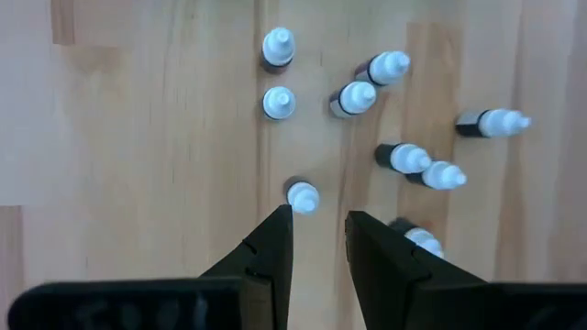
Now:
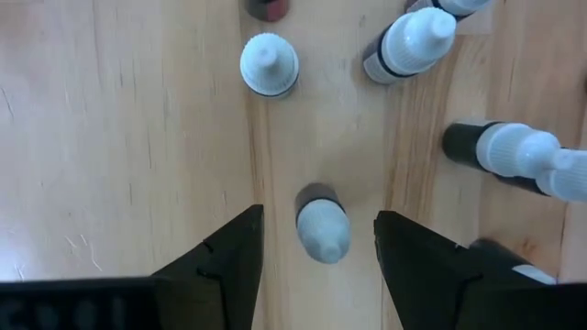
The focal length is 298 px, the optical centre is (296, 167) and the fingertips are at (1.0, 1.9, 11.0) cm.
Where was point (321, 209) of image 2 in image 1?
[302, 187]
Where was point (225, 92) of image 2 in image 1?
[243, 115]
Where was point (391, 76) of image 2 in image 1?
[345, 114]
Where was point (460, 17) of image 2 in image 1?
[383, 85]
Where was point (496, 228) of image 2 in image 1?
[408, 210]
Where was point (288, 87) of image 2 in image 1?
[288, 115]
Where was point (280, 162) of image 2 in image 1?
[276, 160]
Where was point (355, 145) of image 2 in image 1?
[323, 153]
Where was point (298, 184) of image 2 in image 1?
[287, 175]
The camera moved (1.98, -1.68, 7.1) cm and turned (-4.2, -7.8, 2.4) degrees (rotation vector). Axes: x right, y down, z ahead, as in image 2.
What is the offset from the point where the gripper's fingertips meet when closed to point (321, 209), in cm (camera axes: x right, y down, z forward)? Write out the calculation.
Match in image 1: (302, 187)
Lens distortion: small
Corrected for the turn = (302, 187) rotated by (4.2, 7.8, -2.4) degrees = (343, 164)
Shift in y = 164 - 209 = -45 px
Pixels from centre = 164 - 167 = -3 px
Depth = (focal length × move down - pixels from centre × move ahead) / shift = (298 × (-1.68) - (-3) × 7.1) / (-45) = (-500.64 - (-21.3)) / (-45) = -479.34 / (-45) = 10.7 cm
Right of the camera = (x - centre x) × depth / focal length = (321 - 296) × 10.7 / 298 = 0.9 cm
Down from the camera = (y - centre y) × depth / focal length = (209 - 167) × 10.7 / 298 = 1.5 cm
Offset = (right, down, depth) - fingertips = (0.9, 1.5, 10.7) - (1.0, 1.9, 11.0) = (-0.1, -0.4, -0.3) cm
Between the fingers? yes
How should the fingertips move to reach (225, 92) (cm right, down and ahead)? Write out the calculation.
Match in image 1: (243, 115)
Lens distortion: small
Corrected for the turn = (243, 115) rotated by (4.2, 7.8, -2.4) degrees = (281, 95)
Shift in x = 281 - 225 = 56 px
Pixels from centre = 281 - 296 = -15 px
Depth = (focal length × move right - pixels from centre × move ahead) / shift = (298 × 1.98 - (-15) × 7.1) / 56 = (590.04 - (-106.5)) / 56 = 696.54 / 56 = 12.4 cm
Right of the camera = (x - centre x) × depth / focal length = (225 - 296) × 12.4 / 298 = -3.0 cm
Down from the camera = (y - centre y) × depth / focal length = (92 - 167) × 12.4 / 298 = -3.1 cm
Offset = (right, down, depth) - fingertips = (-3.0, -3.1, 12.4) - (1.0, 1.9, 11.0) = (-4.0, -5.0, 1.4) cm
Between the fingers? no
